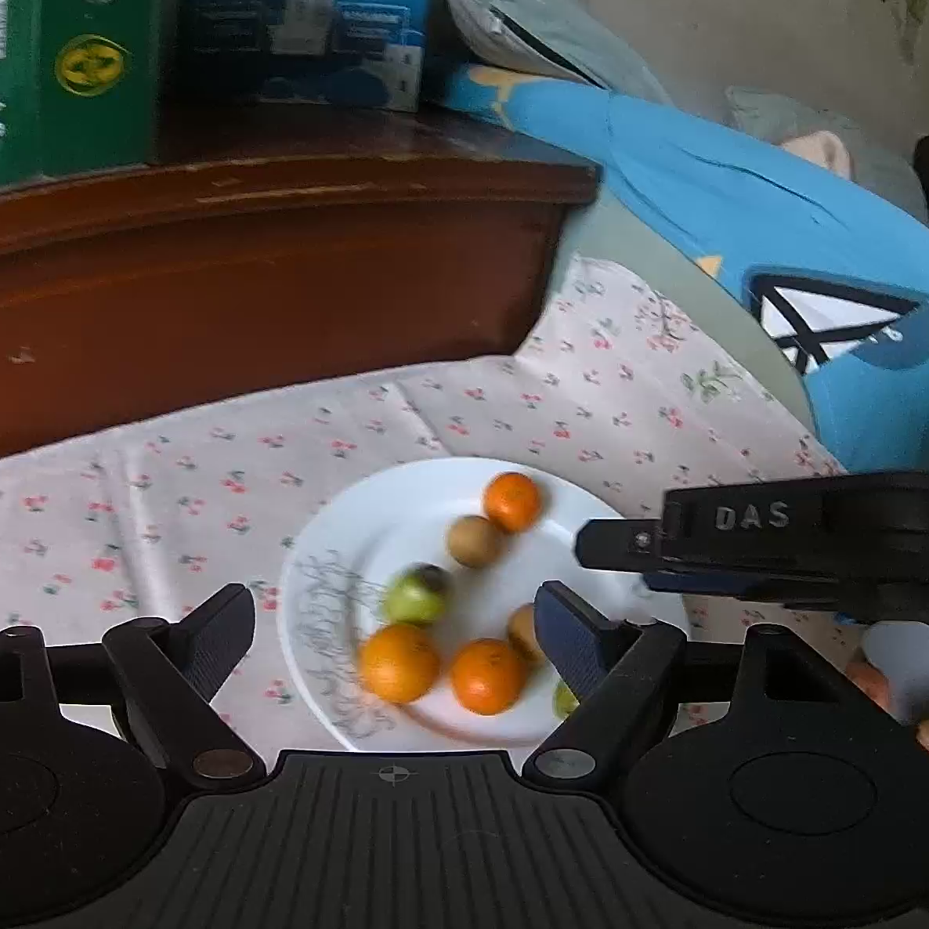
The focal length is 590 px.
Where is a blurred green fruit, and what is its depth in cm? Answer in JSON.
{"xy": [417, 594], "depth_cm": 26.5}
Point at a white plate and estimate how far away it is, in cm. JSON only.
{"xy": [395, 515], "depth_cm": 31.9}
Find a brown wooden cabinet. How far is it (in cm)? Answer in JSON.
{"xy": [239, 287], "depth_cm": 33.3}
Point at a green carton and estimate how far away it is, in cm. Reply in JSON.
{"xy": [43, 45], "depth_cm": 18.5}
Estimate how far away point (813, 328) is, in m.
0.27
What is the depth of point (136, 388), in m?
0.34
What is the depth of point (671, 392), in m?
0.37
